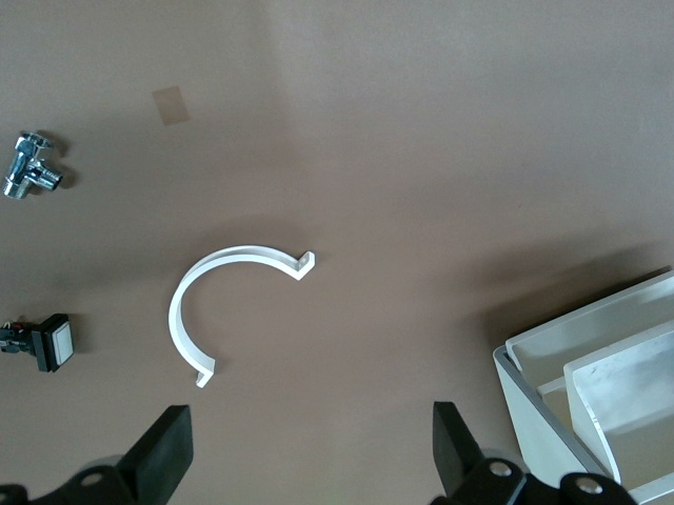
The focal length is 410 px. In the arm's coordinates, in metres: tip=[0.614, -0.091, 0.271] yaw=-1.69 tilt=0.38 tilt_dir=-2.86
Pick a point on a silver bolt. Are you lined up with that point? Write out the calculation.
Silver bolt: at (588, 484)
Going straight down, the gripper lands at: (287, 207)
Gap right in the image ≈ 0.058 m
Gap up in the image ≈ 0.037 m, ignoring height (the point only appears below the landing spot because of the viewpoint)
Image right, in the arm's axes = (cos(yaw), sin(yaw)) = (cos(-1.69), sin(-1.69)) = (-0.119, -0.993)
Image up, in the arm's axes = (-sin(yaw), cos(yaw)) = (0.993, -0.119)
Move = gap right * image right + gap up * image up = 0.058 * (-0.119, -0.993) + 0.037 * (0.993, -0.119) = (0.030, -0.062) m
New position = tip + move = (0.614, -0.091) + (0.030, -0.062) = (0.644, -0.153) m
Distance to move = sqrt(0.030^2 + (-0.062)^2) = 0.069 m
Lined up (within 0.02 m)? 0.069 >= 0.02, so no
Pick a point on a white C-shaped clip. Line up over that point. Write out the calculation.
White C-shaped clip: at (270, 257)
Going straight down, the gripper lands at: (287, 207)
Gap right in the image ≈ -0.022 m
Gap up in the image ≈ -0.046 m
Image right, in the arm's axes = (cos(yaw), sin(yaw)) = (cos(-1.69), sin(-1.69)) = (-0.119, -0.993)
Image up, in the arm's axes = (-sin(yaw), cos(yaw)) = (0.993, -0.119)
Move = gap right * image right + gap up * image up = -0.022 * (-0.119, -0.993) + (-0.046) * (0.993, -0.119) = (-0.043, 0.027) m
New position = tip + move = (0.614, -0.091) + (-0.043, 0.027) = (0.571, -0.064) m
Distance to move = sqrt((-0.043)^2 + 0.027^2) = 0.051 m
Lined up to begin with (within 0.02 m)? 0.051 >= 0.02, so no
